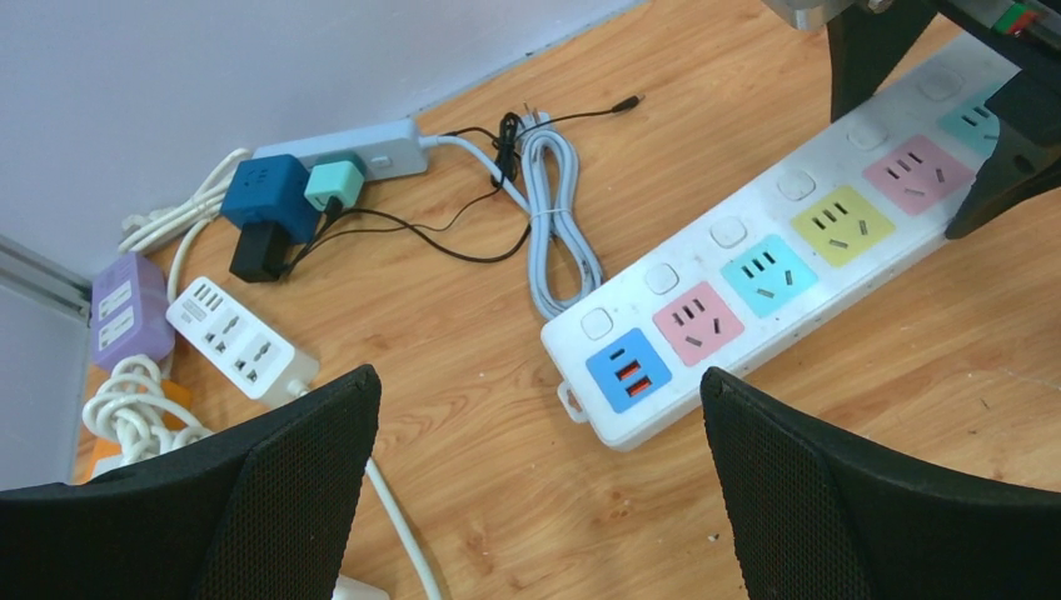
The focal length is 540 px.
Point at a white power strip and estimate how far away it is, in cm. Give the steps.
Pixel: (845, 211)
Edge pixels: (751, 181), (840, 310)
Size in pixels = √((840 - 751)² + (310 - 181)²) = 157 px
True size ≈ 7.9 cm
Depth = focal length × true size / size in pixels = 540 × 7.9 / 157 = 27.2 cm
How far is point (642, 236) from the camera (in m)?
0.411
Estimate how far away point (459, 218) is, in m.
0.473
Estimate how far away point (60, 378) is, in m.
0.537
